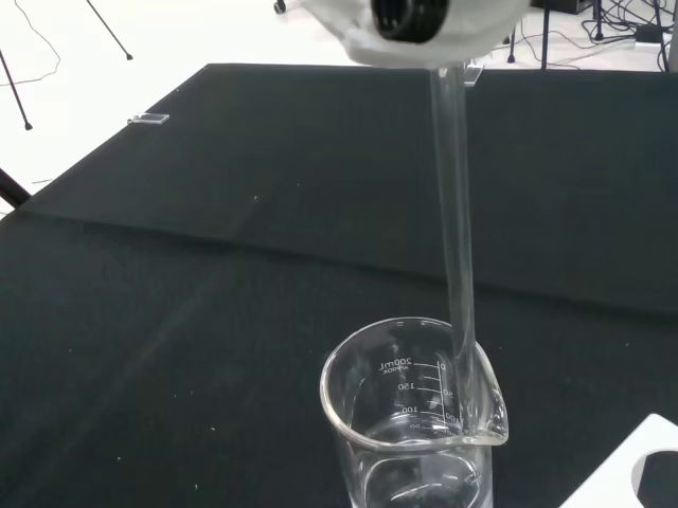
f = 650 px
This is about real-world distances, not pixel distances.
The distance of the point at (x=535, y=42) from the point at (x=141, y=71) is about 165cm.
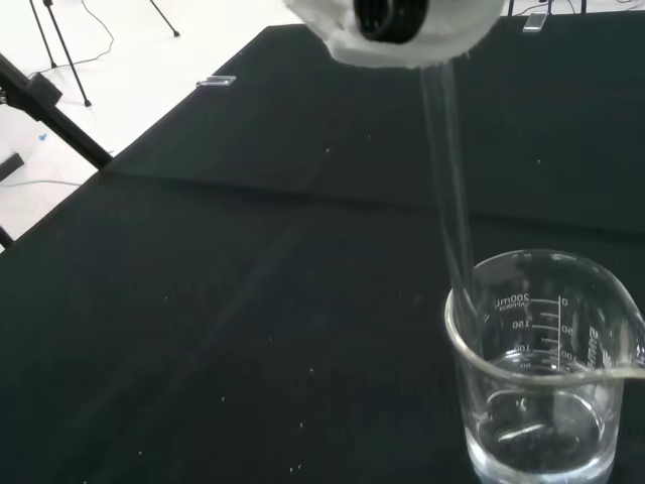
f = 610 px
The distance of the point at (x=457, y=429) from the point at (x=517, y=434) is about 5cm.
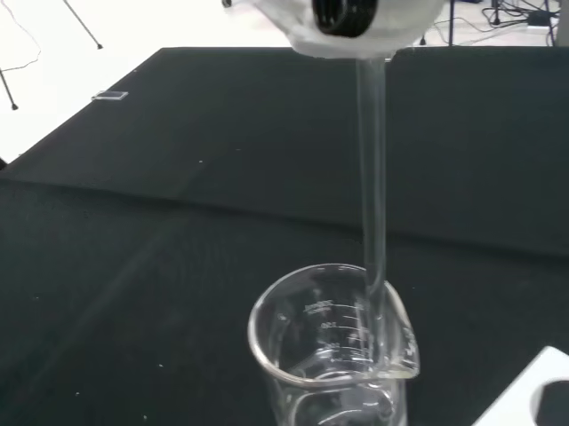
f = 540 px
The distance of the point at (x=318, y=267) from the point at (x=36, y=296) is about 27cm.
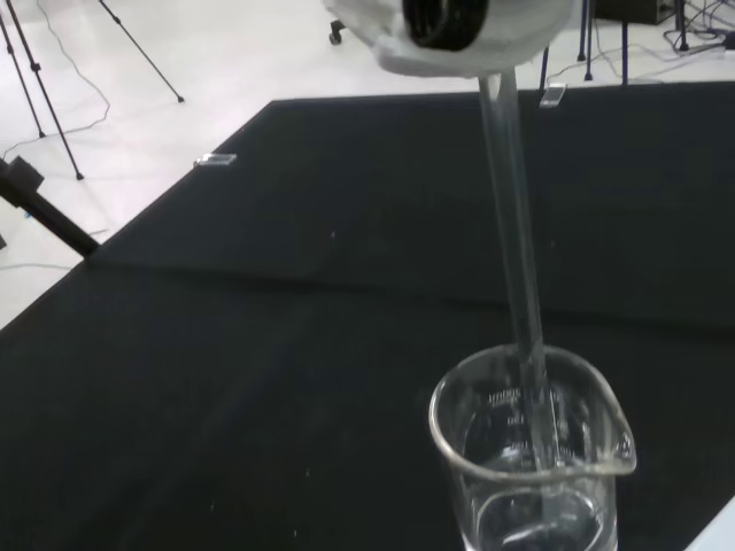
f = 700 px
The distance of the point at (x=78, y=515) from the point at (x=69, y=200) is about 237cm.
